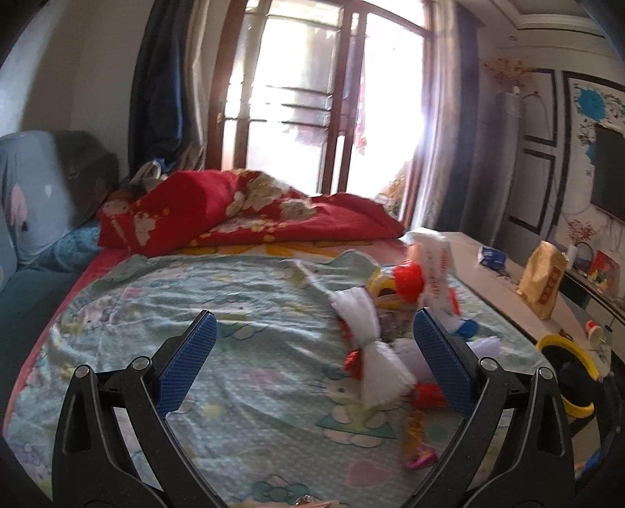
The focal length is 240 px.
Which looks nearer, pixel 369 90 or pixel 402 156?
pixel 369 90

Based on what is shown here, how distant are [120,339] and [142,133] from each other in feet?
3.690

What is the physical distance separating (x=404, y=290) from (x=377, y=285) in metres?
0.062

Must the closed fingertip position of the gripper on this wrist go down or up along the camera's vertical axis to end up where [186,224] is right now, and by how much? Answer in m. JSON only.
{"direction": "up", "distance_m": 0.092}

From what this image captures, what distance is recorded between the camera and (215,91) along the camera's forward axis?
1.214 metres

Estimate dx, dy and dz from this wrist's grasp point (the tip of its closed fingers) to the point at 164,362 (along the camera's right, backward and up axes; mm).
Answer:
(-50, 67, -3)

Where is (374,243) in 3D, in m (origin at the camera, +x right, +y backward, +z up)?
(0.168, -0.642, 0.016)

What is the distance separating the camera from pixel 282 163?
5.459ft

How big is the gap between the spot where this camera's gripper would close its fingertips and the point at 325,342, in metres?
0.179

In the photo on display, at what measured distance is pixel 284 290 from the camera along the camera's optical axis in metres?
0.386

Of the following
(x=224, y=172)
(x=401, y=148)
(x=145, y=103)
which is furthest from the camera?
(x=401, y=148)

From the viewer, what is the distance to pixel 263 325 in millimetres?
291

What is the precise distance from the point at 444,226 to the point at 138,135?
91.43 inches

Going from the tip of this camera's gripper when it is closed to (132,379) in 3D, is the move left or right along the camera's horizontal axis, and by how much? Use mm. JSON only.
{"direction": "left", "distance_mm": 55}

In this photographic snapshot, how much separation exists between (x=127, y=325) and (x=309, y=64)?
1849mm

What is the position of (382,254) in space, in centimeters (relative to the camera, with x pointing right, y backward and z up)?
(17.3, -58.5, -1.2)

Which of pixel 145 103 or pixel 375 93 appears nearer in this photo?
pixel 145 103

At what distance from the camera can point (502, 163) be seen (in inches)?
64.55

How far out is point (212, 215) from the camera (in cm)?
53.2

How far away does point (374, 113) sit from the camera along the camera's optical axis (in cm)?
216.1

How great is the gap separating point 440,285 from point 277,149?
5.159 ft

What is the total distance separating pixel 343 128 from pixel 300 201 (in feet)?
4.084

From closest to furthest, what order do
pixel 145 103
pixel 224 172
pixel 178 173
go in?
1. pixel 178 173
2. pixel 224 172
3. pixel 145 103

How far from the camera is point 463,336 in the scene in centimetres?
26.1

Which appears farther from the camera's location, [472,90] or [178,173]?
[472,90]

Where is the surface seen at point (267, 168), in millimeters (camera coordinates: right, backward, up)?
(-325, -1643, 582)

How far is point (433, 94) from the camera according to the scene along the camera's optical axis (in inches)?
63.37
